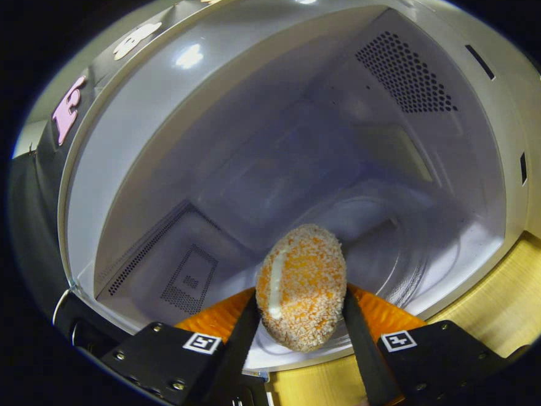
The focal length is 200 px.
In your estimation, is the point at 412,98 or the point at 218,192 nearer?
the point at 412,98

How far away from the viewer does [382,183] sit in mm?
219

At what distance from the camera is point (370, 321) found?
0.074 metres

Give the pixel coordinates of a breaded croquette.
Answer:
(301, 285)

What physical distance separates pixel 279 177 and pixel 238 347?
282 mm

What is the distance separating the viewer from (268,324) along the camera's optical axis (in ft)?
0.329

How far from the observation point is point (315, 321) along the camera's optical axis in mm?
94

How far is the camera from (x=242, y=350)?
7.2 centimetres

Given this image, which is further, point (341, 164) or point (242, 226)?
point (242, 226)

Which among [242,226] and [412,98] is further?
[242,226]

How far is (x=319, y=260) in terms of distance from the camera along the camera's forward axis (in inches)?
4.46

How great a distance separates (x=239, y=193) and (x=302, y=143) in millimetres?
141

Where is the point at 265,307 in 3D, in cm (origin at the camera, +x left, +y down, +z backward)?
(0.5, 7.0, -10.4)

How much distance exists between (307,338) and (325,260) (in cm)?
5.7

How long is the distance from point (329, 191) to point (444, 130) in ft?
0.714

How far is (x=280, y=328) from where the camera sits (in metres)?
0.096

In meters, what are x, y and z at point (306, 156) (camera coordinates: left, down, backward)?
(-0.055, -0.082, -0.296)

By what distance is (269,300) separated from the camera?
0.105 meters

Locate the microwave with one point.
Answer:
(300,135)
